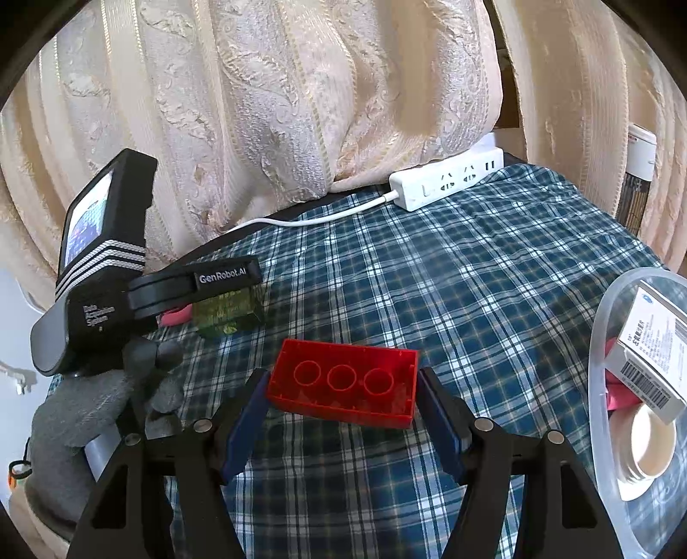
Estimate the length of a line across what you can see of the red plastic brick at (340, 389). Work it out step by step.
Real size ≈ 3.3 cm
Endpoints: (338, 420), (345, 344)
Apparent size = sqrt((345 - 338)^2 + (420 - 344)^2) = 76 px
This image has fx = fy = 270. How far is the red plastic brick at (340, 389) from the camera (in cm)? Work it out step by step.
Distance = focal length * real size / apparent size = 270 * 3.3 / 76 = 11.7 cm
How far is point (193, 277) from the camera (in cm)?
11.8
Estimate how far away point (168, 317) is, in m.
0.28
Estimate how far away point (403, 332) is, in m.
0.19
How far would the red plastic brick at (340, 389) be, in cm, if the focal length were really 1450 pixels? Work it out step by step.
Distance = focal length * real size / apparent size = 1450 * 3.3 / 76 = 63.0 cm
